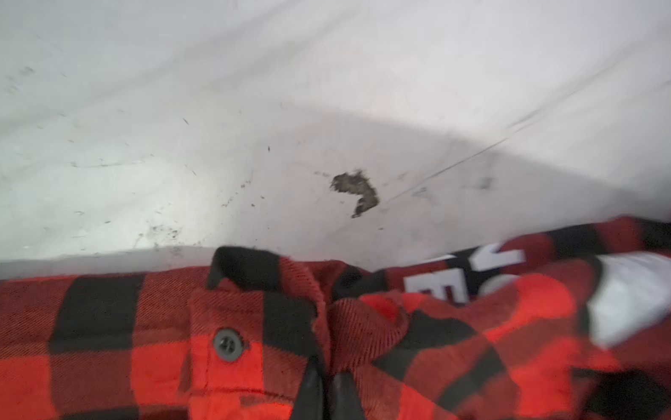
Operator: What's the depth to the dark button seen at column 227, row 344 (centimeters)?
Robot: 9.3 cm
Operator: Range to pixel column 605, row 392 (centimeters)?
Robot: 20.1 cm
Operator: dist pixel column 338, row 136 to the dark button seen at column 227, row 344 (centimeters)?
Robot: 12.7 cm
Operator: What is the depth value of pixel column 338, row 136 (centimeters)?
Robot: 18.0 cm
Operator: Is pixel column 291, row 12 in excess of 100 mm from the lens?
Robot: Yes
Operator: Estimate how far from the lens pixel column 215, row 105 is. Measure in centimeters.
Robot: 17.0 cm
